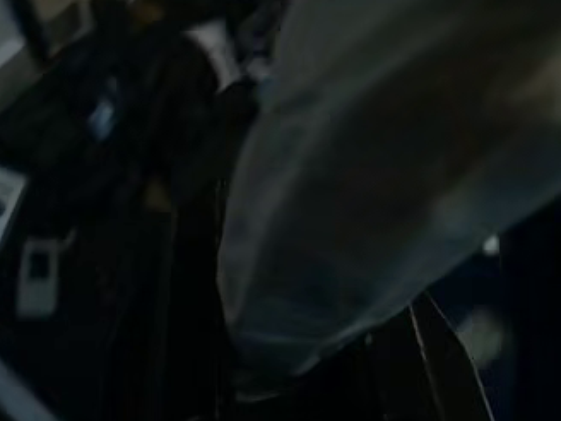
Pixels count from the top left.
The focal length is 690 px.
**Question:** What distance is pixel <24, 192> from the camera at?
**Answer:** Close to 71.8 cm.

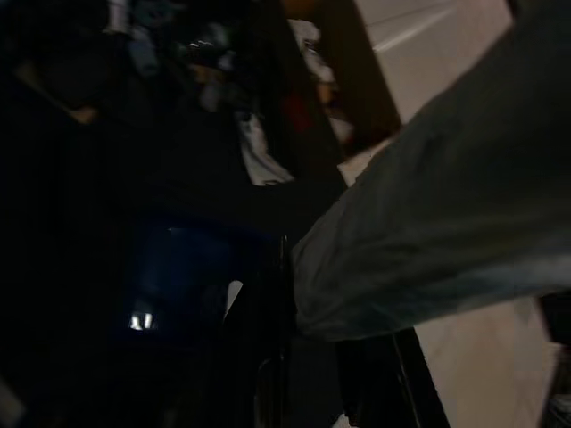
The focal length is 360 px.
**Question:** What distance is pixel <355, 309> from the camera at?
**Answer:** Close to 6.3 cm.

